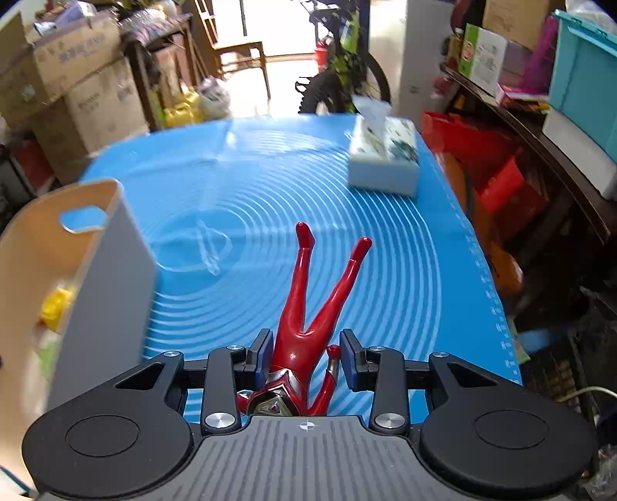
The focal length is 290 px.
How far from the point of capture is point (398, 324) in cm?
24.9

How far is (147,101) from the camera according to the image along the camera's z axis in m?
0.95

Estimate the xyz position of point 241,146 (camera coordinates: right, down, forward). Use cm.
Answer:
(-11.1, -20.9, 44.3)

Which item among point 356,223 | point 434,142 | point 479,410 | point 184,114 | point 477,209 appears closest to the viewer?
point 479,410

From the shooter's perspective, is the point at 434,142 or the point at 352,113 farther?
the point at 434,142

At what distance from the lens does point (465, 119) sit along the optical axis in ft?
2.87

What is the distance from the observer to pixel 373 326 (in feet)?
0.82

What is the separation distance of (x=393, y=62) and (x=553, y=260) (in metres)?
1.19

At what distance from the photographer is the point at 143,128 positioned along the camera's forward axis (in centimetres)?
97.0

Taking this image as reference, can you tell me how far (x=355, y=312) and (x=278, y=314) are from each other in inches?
2.73

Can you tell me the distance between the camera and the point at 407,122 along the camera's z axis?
14.60 inches

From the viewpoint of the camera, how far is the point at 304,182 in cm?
37.4

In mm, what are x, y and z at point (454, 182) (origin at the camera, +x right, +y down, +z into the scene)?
(331, -203, 571)

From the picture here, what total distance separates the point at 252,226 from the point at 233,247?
0.04m

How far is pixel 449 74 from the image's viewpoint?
83.1 cm

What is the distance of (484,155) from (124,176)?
1009 mm

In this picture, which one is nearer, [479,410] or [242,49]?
[479,410]

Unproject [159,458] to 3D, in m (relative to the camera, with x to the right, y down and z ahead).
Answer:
(-0.029, 0.036, 0.041)

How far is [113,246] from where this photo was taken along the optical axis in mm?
190

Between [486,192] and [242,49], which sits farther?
[242,49]

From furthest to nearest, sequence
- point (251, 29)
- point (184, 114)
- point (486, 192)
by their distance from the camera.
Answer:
point (251, 29)
point (184, 114)
point (486, 192)

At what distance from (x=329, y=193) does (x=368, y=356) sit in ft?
0.95

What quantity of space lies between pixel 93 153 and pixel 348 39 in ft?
3.29
